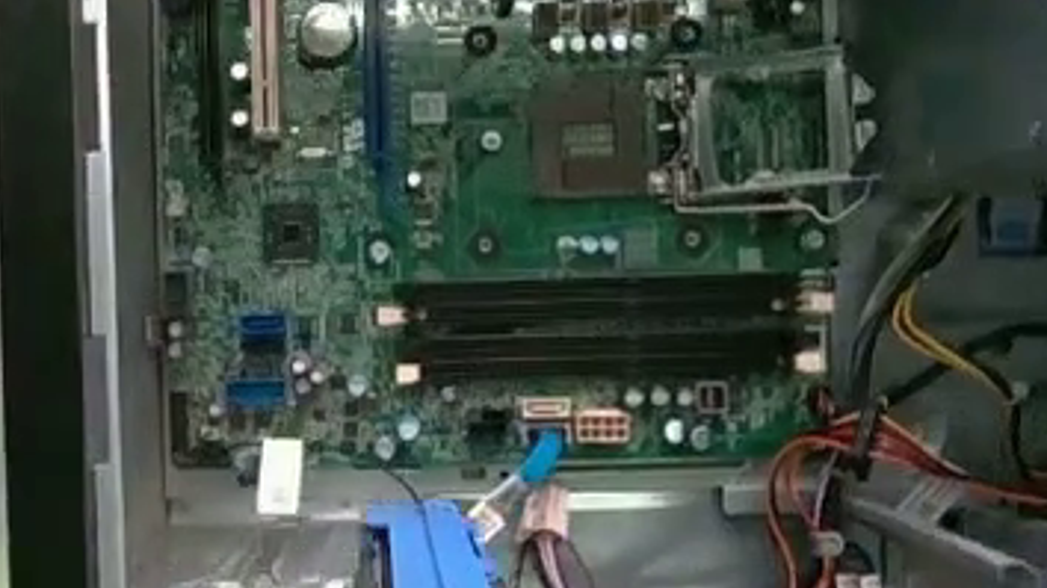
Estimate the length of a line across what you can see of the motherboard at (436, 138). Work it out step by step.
True span ≈ 24.9 cm
Edge pixels: (161, 138), (856, 138)
Span in pixels = 856 - 161 = 695 px
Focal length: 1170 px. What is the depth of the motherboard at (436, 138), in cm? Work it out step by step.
Distance from the camera = focal length * true span / span in pixels = 1170 * 24.9 / 695 = 41.9 cm
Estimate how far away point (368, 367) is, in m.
0.435
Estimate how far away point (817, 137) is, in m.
0.424
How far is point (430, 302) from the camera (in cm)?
42.9
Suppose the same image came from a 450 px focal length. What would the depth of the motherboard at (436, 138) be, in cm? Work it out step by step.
Distance from the camera = focal length * true span / span in pixels = 450 * 24.9 / 695 = 16.1 cm
